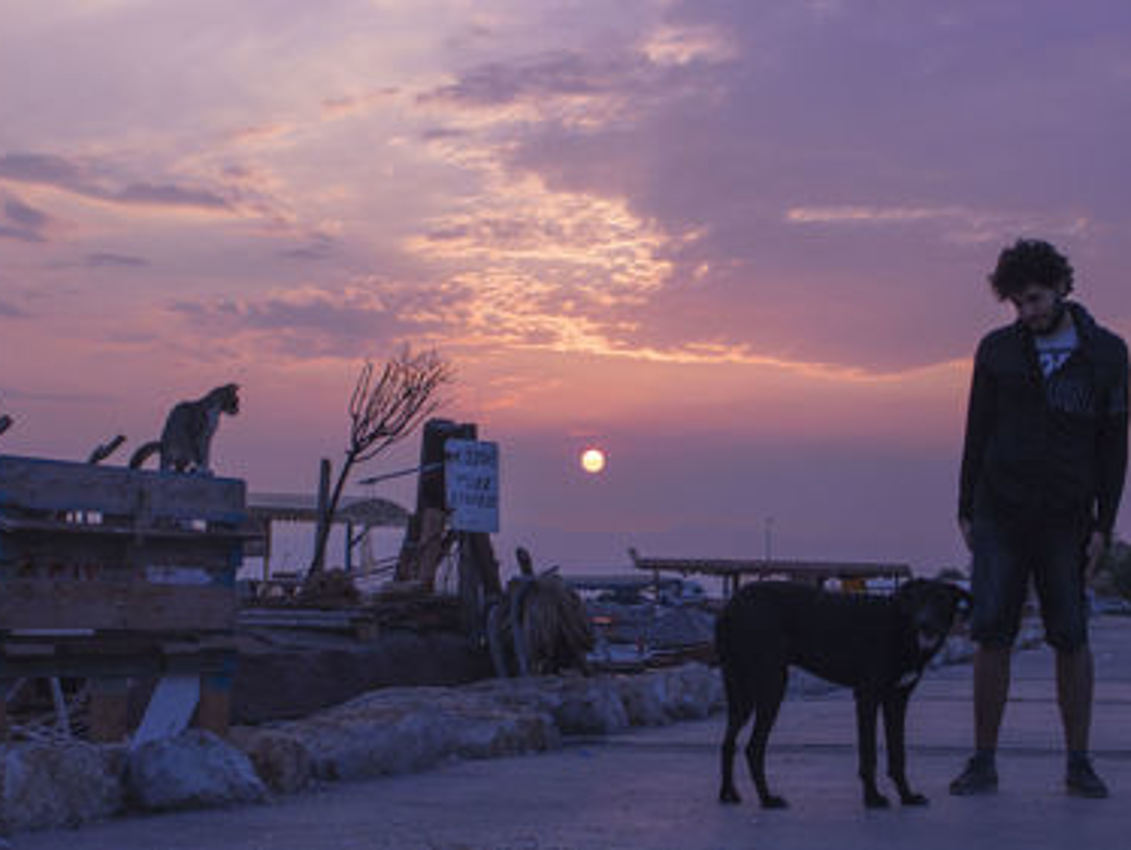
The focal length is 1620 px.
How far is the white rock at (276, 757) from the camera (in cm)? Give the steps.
Edges: (245, 727), (295, 793)
Actual size ≈ 31.2 cm
Size in pixels = sqrt((295 - 245)^2 + (793 - 727)^2) = 83 px
Distance from the camera = focal length * actual size / size in pixels = 1620 * 31.2 / 83 = 609.0 cm
